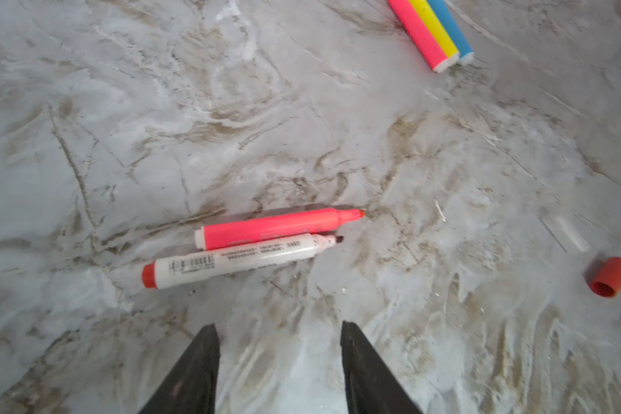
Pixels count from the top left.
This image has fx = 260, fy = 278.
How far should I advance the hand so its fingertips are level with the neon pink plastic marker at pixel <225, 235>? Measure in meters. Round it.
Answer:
That'd be 0.08 meters.
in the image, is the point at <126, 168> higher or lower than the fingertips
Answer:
The point at <126, 168> is higher in the image.
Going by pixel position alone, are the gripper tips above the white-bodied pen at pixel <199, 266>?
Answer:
No.
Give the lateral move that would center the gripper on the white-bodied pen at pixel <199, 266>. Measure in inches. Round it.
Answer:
From here, 2 inches left.
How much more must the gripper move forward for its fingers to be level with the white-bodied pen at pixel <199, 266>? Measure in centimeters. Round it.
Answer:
Something like 6 centimeters.
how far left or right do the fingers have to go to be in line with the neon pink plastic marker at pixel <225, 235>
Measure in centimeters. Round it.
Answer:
Approximately 3 centimeters left.
